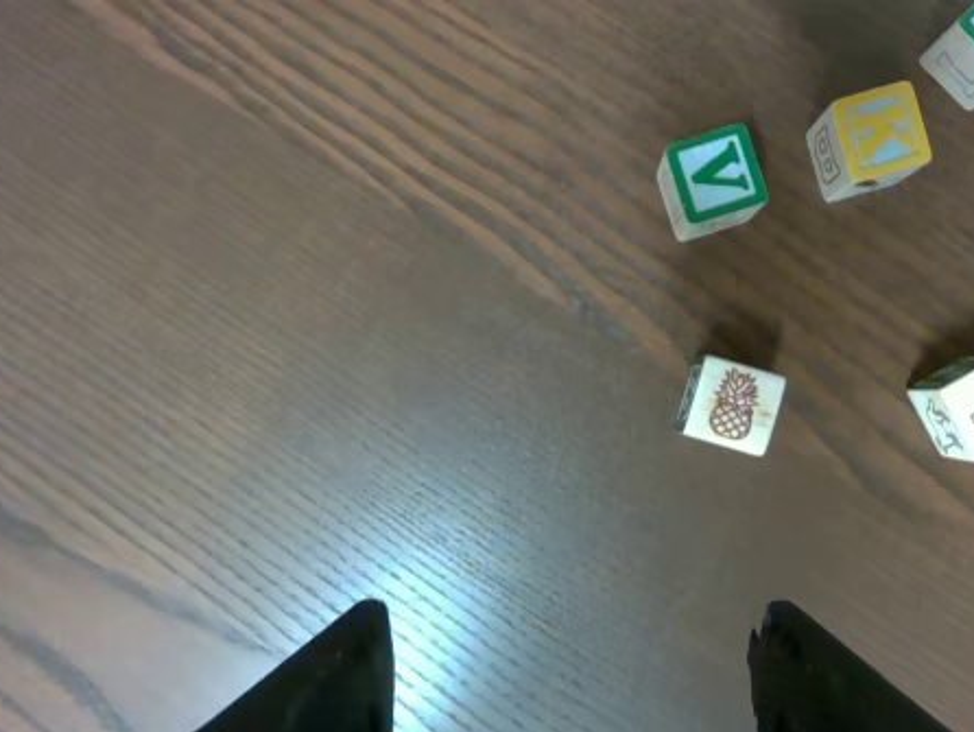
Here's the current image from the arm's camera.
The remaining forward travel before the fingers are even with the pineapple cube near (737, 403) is six inches.
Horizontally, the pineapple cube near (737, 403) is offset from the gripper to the right.
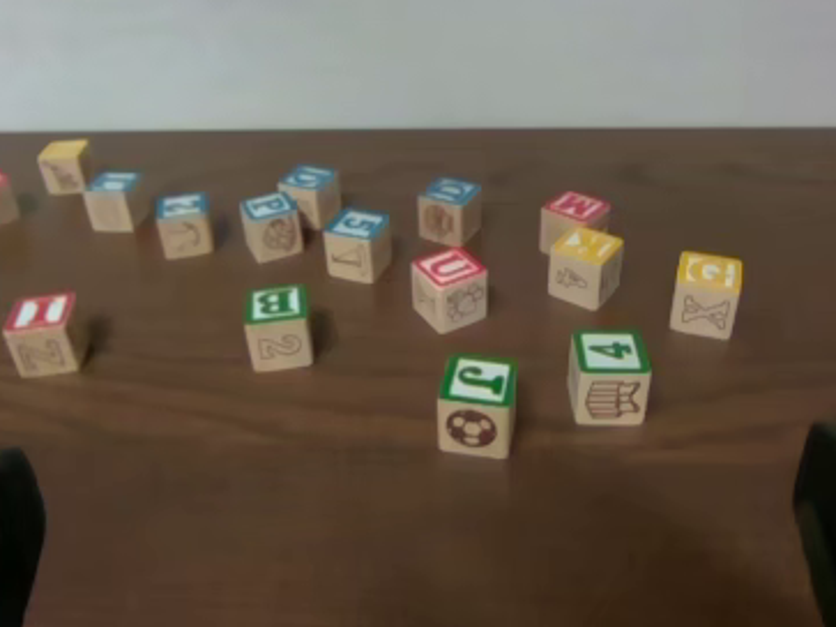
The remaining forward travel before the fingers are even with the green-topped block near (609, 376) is eight inches.
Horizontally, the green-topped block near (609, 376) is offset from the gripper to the right.
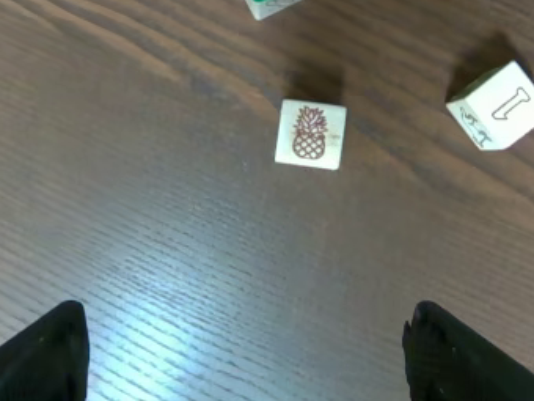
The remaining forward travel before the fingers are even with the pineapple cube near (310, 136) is six inches.
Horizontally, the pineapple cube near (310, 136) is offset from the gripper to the right.
